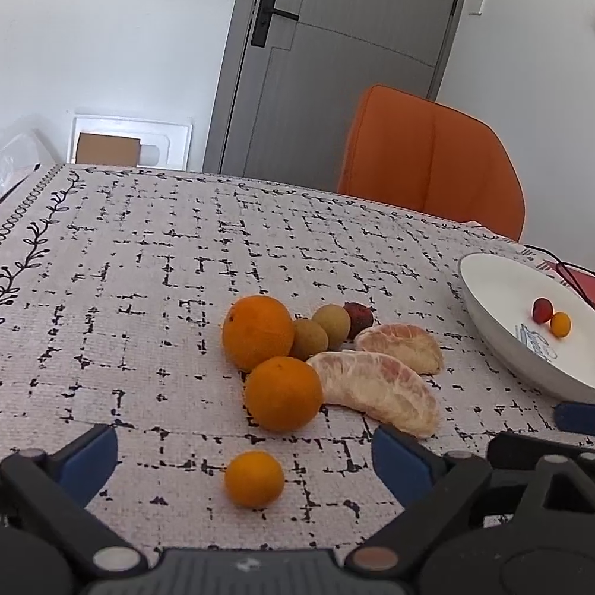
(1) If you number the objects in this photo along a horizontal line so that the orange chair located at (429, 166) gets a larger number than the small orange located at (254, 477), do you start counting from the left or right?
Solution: left
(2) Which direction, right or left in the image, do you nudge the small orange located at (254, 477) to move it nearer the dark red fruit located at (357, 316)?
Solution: right
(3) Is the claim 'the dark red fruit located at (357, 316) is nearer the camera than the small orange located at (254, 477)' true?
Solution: no
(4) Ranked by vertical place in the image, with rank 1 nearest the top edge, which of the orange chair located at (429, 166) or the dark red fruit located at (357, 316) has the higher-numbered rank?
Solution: the dark red fruit
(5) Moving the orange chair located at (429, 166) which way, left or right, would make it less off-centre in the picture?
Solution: left
